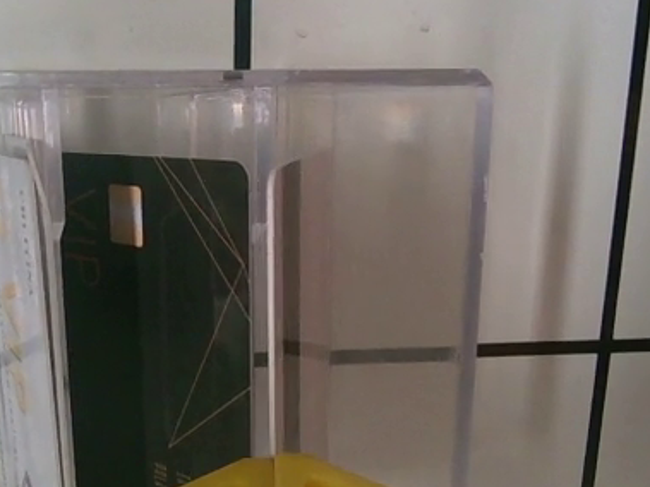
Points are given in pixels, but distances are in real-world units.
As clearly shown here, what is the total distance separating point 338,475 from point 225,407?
3.8cm

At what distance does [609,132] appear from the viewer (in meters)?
0.180

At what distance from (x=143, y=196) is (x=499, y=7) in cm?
10.2

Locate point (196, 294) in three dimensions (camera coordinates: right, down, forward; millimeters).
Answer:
(-22, 9, 114)

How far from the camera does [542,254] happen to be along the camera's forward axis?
0.183 meters

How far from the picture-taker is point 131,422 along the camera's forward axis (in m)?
0.124

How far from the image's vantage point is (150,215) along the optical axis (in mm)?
115

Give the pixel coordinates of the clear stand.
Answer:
[397,254]

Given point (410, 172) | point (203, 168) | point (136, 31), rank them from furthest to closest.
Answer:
1. point (410, 172)
2. point (136, 31)
3. point (203, 168)

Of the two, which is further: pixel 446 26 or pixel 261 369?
pixel 446 26

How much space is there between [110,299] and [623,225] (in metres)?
0.136

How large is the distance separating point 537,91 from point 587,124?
0.64 inches

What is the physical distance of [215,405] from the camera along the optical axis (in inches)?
4.59

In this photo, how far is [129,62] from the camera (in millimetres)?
151

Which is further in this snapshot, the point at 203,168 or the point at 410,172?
the point at 410,172

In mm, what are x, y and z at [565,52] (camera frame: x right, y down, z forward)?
(59, -47, 173)

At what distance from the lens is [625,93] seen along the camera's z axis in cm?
17.9

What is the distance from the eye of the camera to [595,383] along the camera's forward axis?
0.638 feet
